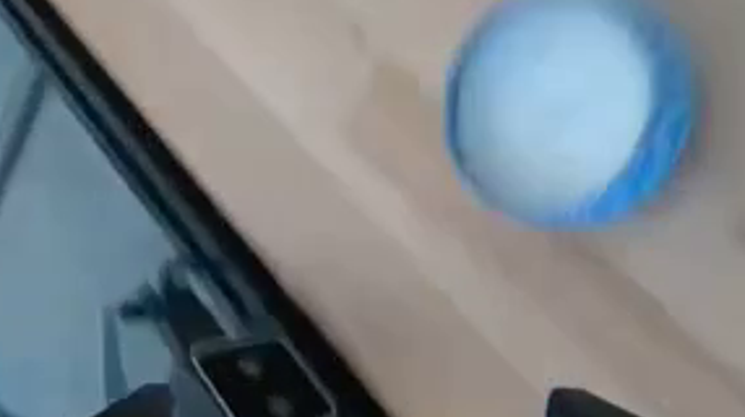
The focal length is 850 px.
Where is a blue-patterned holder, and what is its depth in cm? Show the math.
Location: (644, 175)
Opposite edges: (446, 106), (694, 106)
Size in pixels = 694 - 446 = 248 px
Real size ~ 6.4 cm
Depth = focal length * real size / size in pixels = 850 * 6.4 / 248 = 21.9 cm
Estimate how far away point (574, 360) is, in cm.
25.4
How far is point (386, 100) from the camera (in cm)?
29.3
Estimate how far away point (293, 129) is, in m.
0.322
